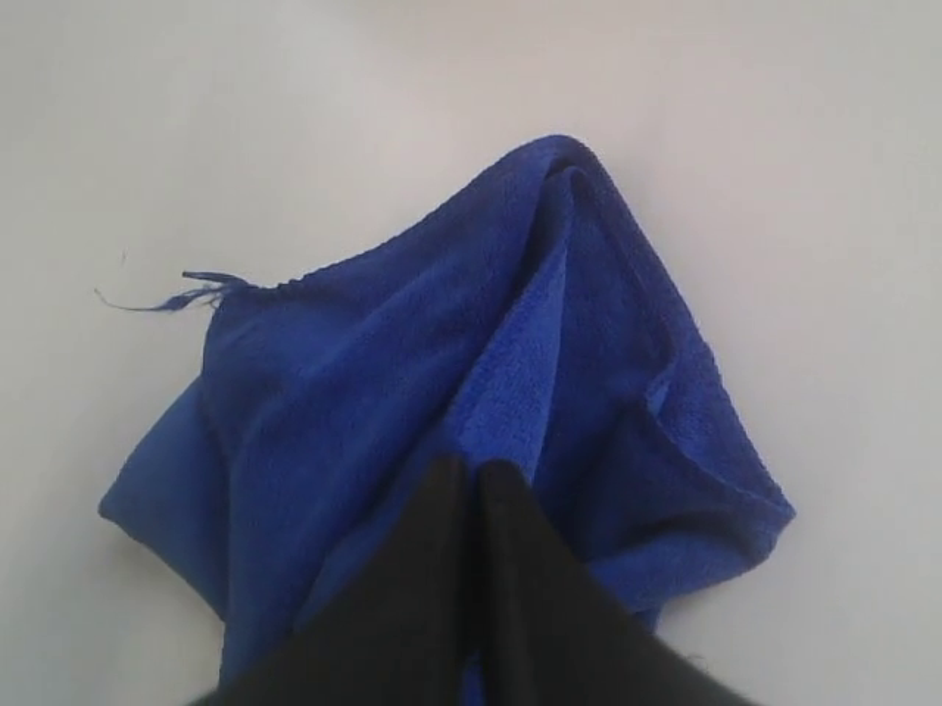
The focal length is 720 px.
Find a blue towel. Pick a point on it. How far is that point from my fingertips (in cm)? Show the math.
Where the fingertips would meet: at (465, 514), depth: about 12.0 cm
Blue towel: at (430, 312), depth: about 21.5 cm
Forward = object depth - fingertip depth = 21.5 - 12.0 = 9.5 cm
Right of the fingertips: about -1.1 cm
Down from the fingertips: about -3.5 cm
Distance = sqrt(forward^2 + right^2 + down^2) = sqrt(9.5^2 + (-1.1)^2 + (-3.5)^2) = 10.2 cm
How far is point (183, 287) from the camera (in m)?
0.338
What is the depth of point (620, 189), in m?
0.250
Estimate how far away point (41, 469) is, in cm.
34.0
